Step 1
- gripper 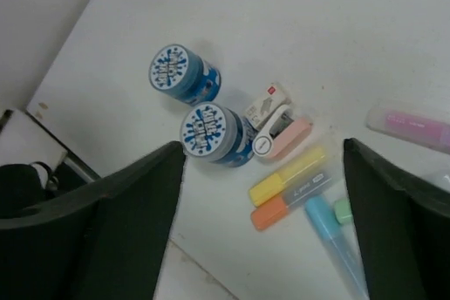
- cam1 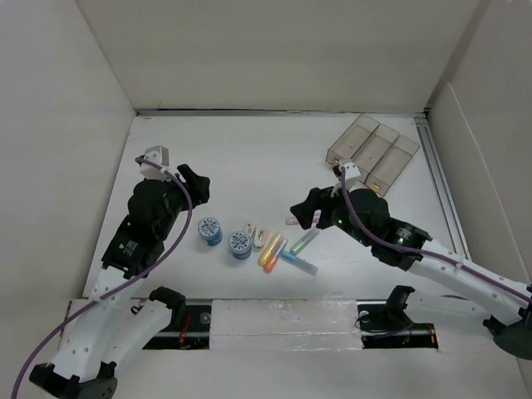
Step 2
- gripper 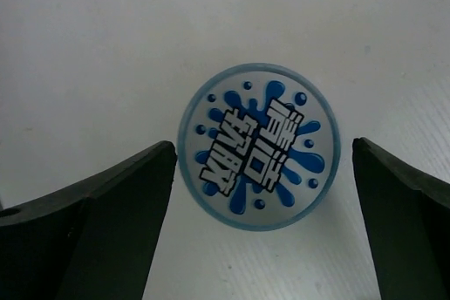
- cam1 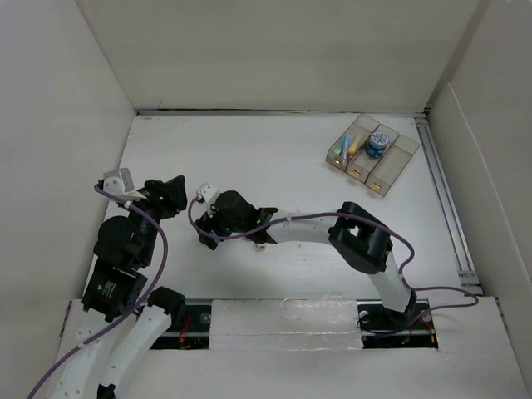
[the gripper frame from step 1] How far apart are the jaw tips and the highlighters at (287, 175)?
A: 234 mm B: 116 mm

A: 234 mm

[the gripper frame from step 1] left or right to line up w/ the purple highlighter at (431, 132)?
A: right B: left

A: right

